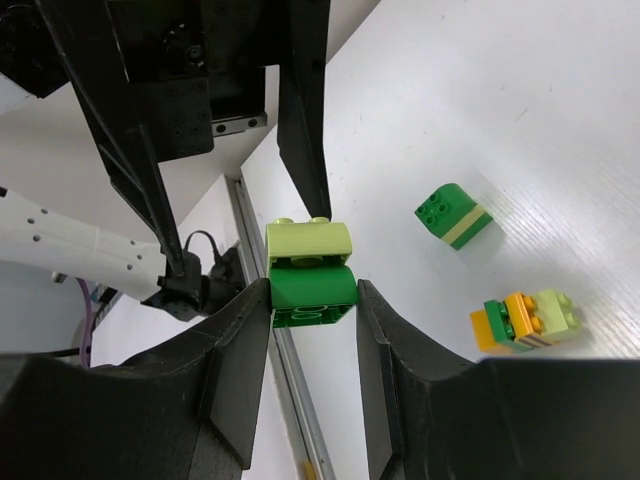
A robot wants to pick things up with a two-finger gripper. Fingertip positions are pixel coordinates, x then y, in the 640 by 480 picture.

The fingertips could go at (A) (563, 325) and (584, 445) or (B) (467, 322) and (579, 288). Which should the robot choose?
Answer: B

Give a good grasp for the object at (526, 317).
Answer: [[514, 291], [536, 358]]

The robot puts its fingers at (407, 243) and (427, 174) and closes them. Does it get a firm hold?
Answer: No

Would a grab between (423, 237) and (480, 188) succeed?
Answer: Yes

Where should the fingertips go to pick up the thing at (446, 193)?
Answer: [[418, 229], [491, 199]]

